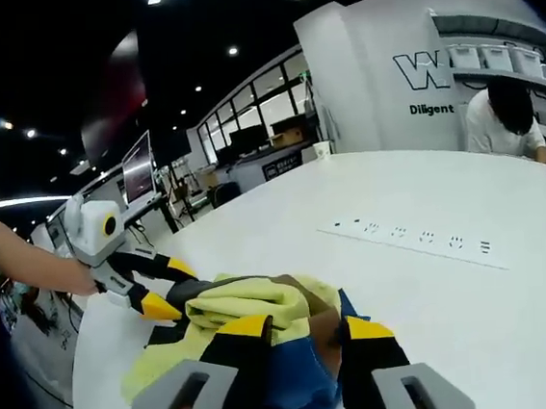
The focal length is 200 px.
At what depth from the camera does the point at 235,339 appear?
0.238 ft

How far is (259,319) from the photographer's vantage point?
9.1 cm

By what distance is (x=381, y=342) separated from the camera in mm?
62

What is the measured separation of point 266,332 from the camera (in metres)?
0.080

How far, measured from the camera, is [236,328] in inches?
3.21

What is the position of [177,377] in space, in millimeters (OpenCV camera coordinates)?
(-34, 55, 43)

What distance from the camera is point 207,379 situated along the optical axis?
0.153 ft

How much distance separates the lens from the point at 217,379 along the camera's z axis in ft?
0.149

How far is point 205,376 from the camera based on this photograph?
0.047m

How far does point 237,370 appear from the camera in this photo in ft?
0.168
